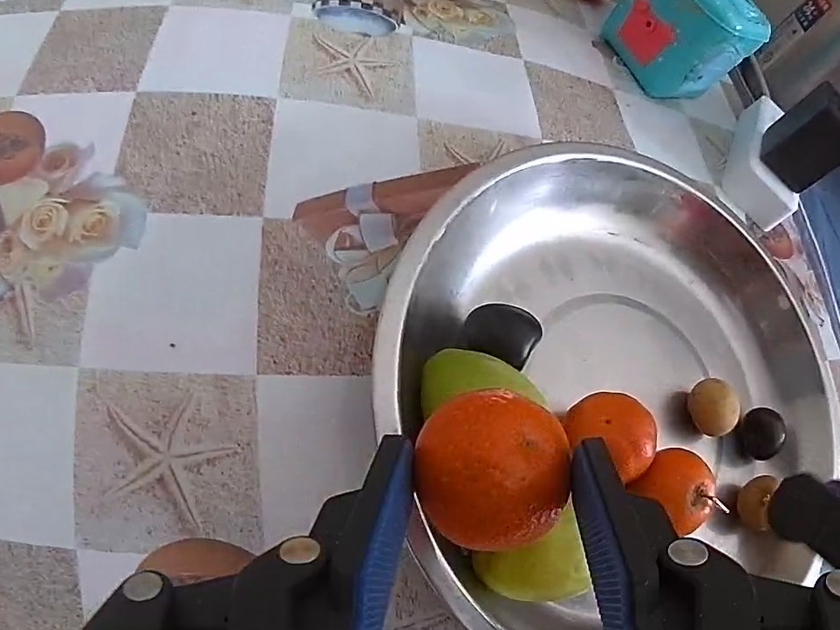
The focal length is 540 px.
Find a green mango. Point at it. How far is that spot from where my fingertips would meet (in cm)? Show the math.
Where the fingertips would meet: pixel (485, 448), depth ~ 13.1 cm
Green mango: pixel (450, 373), depth ~ 17.3 cm
Ahead = object depth - fingertip depth = 17.3 - 13.1 = 4.2 cm
Right of the fingertips ~ -1.2 cm
Down from the fingertips ~ -1.4 cm
Total distance = sqrt(ahead**2 + right**2 + down**2) = sqrt(4.2**2 + (-1.2)**2 + (-1.4)**2) = 4.6 cm
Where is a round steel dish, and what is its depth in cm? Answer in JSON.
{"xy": [649, 290], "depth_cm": 25.7}
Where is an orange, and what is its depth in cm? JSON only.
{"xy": [488, 455], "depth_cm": 11.1}
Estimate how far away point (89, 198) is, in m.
0.16
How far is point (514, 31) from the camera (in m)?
0.30
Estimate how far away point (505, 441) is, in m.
0.11
